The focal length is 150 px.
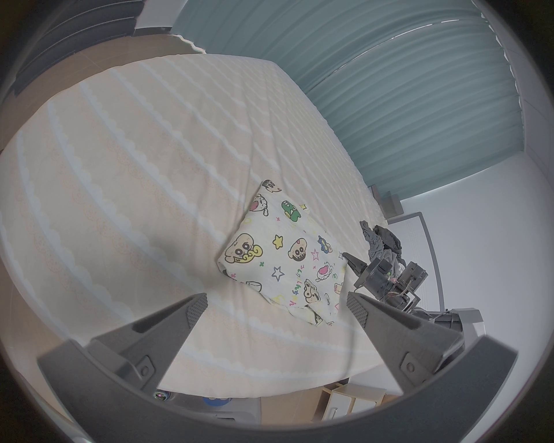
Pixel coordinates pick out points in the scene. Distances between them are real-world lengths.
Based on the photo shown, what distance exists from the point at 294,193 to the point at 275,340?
0.326 metres

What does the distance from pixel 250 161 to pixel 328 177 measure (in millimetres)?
415

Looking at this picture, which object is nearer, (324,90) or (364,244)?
(364,244)

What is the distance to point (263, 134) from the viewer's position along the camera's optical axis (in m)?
0.365

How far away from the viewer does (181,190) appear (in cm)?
19.0

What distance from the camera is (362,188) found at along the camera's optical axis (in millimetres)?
1084

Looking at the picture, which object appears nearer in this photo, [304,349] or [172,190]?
[172,190]

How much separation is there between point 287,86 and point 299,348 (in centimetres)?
113.0

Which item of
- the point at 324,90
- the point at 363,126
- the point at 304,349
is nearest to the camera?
the point at 304,349

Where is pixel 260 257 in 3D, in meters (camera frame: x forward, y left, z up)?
(0.210, 0.023, -0.051)

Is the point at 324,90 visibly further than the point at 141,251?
Yes

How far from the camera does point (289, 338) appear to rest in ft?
0.780

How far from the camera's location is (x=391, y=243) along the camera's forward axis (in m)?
0.872

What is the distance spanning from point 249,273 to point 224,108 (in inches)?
14.56

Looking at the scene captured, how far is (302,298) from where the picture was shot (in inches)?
9.57

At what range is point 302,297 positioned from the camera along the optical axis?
24.3cm

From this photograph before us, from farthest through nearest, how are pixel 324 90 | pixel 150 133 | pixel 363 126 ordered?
pixel 363 126, pixel 324 90, pixel 150 133

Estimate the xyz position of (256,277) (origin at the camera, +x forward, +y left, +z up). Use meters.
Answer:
(0.202, 0.029, -0.079)

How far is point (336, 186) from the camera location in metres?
0.636

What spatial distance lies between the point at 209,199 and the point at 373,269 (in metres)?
0.372

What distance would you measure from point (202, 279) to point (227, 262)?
0.041m

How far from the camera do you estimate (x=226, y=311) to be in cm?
18.3

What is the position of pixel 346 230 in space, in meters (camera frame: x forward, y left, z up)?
(0.574, -0.284, -0.037)
